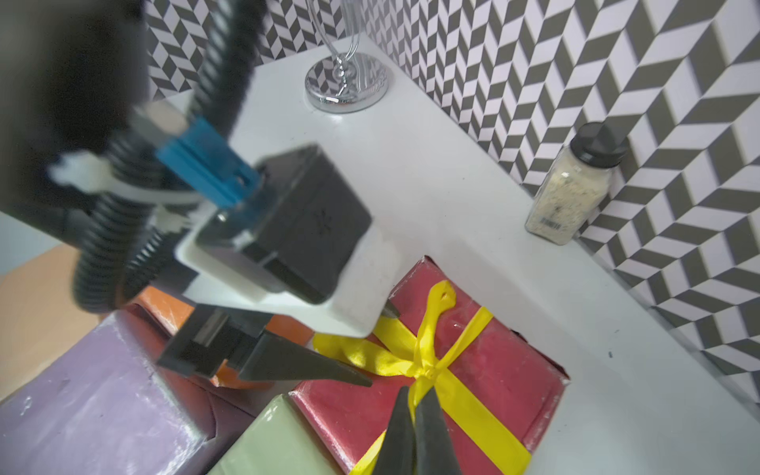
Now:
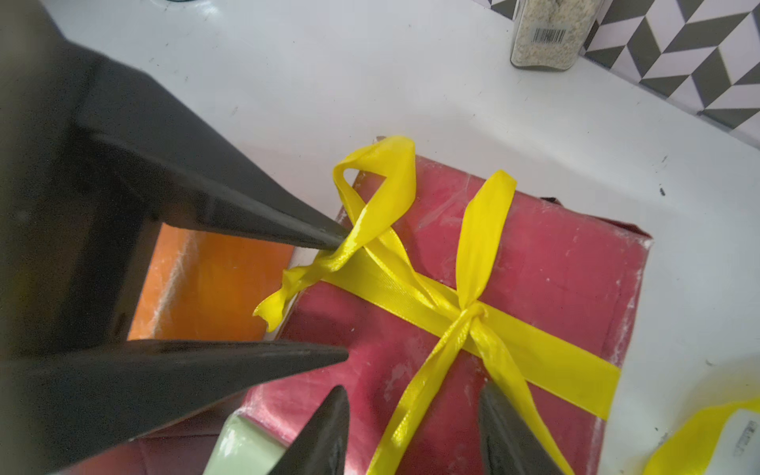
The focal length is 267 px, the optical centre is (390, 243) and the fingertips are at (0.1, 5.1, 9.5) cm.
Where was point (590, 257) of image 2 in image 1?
[525, 376]
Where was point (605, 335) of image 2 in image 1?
[527, 429]
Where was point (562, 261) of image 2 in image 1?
[512, 372]
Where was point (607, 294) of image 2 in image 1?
[534, 403]
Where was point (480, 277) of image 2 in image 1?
[454, 357]
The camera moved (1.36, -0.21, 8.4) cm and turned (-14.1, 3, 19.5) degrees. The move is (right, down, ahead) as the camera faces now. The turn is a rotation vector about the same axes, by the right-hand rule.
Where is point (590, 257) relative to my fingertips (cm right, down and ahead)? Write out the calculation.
Same point in image 1: (525, 376)
Lens distortion: small
Corrected for the turn = (525, 376) rotated by (14.1, -3, -19.5) degrees = (523, 256)
Disparity in x = 523 − 590 = -67 px
Pixels from centre = 523 − 390 = 133 px
Depth = (focal length × move right − pixels from centre × move ahead) ÷ disparity = (267 × 1.36 − 133 × 8.4) ÷ (-67) = (363.12 − 1117.2) ÷ (-67) = -754.08 ÷ (-67) = 11.3 cm
Right of the camera = (x − centre x) × depth ÷ focal length = (590 − 390) × 11.3 ÷ 267 = 8.5 cm
Down from the camera = (y − centre y) × depth ÷ focal length = (257 − 243) × 11.3 ÷ 267 = 0.6 cm
From the fingertips = (right, down, depth) − fingertips = (8.5, 0.6, 11.3) − (0.1, 5.1, 9.5) = (8.4, -4.5, 1.8) cm
Between the fingers? no
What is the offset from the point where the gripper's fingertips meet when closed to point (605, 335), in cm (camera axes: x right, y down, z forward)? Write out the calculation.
Same point in image 1: (527, 429)
Lens distortion: small
Corrected for the turn = (527, 429) rotated by (14.1, -3, -19.5) degrees = (534, 297)
Disparity in x = 534 − 605 = -71 px
Pixels from centre = 534 − 390 = 144 px
Depth = (focal length × move right − pixels from centre × move ahead) ÷ disparity = (267 × 1.36 − 144 × 8.4) ÷ (-71) = (363.12 − 1209.6) ÷ (-71) = -846.48 ÷ (-71) = 11.9 cm
Right of the camera ≈ 9.5 cm
Down from the camera ≈ 3.8 cm
From the fingertips = (right, down, depth) − fingertips = (9.5, 3.8, 11.9) − (0.1, 5.1, 9.5) = (9.4, -1.3, 2.4) cm
Between the fingers? no
